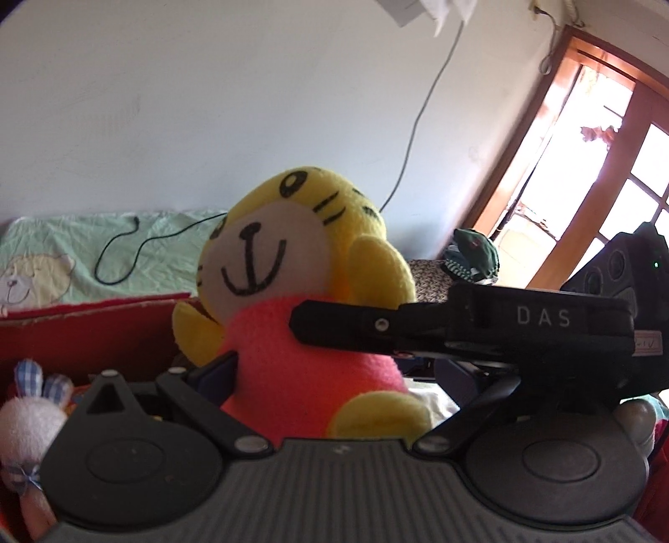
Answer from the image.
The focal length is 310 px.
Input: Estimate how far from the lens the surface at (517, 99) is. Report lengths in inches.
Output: Approximately 37.2 inches.
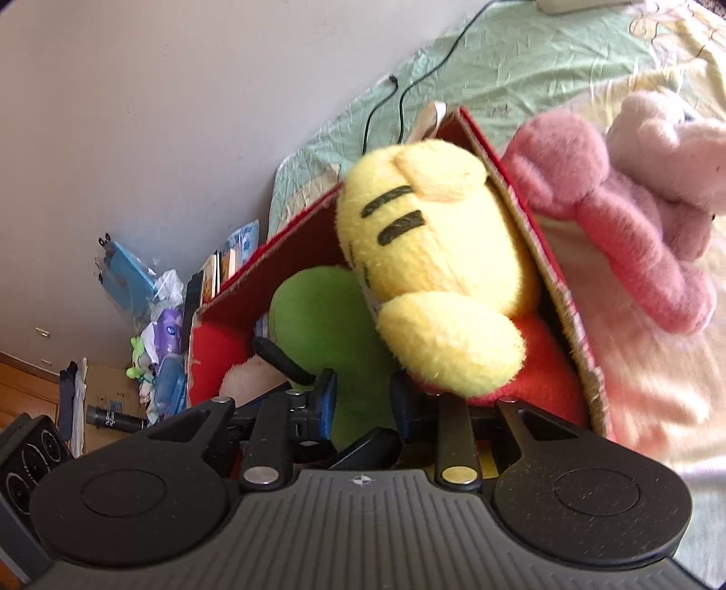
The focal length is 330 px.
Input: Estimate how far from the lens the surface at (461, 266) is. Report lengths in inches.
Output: Approximately 3.7 inches.
